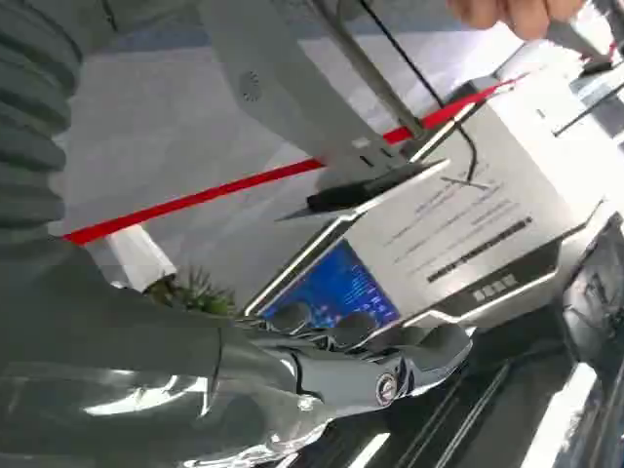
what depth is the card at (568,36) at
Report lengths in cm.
The card at (568,36) sits about 280.8 centimetres away.
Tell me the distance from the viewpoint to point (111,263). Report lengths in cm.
Close to 303.9 centimetres.
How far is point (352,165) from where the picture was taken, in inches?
45.6 inches, roughly.
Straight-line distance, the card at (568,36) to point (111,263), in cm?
Around 357.1 centimetres.
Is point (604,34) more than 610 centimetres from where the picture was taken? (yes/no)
no
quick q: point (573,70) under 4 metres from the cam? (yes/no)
yes
